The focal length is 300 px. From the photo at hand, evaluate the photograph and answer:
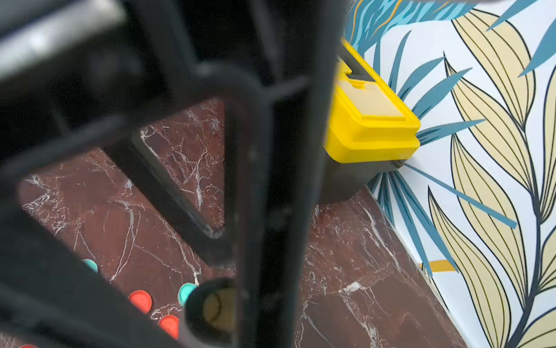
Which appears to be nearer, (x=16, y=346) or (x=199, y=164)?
(x=16, y=346)

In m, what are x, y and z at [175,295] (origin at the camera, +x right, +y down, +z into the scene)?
(-0.123, 0.135, 0.344)

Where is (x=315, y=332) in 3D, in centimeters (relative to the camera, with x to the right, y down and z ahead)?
(4.5, 19.3, 40.6)

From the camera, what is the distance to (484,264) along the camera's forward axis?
54.2cm

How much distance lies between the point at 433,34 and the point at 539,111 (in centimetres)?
20.3

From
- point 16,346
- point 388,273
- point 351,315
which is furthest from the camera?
point 388,273

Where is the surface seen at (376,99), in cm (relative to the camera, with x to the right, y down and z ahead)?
(14.1, -10.3, 48.7)

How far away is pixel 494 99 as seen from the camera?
0.53m

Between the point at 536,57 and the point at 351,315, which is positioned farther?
the point at 536,57

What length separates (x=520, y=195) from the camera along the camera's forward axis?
0.51 metres

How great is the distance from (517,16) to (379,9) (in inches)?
9.58

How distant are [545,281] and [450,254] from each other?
0.383ft

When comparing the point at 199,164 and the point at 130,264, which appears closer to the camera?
the point at 130,264

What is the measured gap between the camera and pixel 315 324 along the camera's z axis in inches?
16.31

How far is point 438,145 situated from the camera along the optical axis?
59.6cm

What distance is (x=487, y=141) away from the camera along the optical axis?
54.2cm

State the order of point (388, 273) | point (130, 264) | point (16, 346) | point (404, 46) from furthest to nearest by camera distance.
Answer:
point (404, 46) > point (388, 273) > point (130, 264) > point (16, 346)

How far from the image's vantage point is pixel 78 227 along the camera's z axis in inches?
13.10

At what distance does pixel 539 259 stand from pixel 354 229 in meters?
0.24

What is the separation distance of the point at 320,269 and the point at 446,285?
0.25m

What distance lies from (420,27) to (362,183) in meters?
0.30

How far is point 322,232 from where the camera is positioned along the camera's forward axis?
52.3 centimetres

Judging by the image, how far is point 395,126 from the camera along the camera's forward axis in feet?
1.47
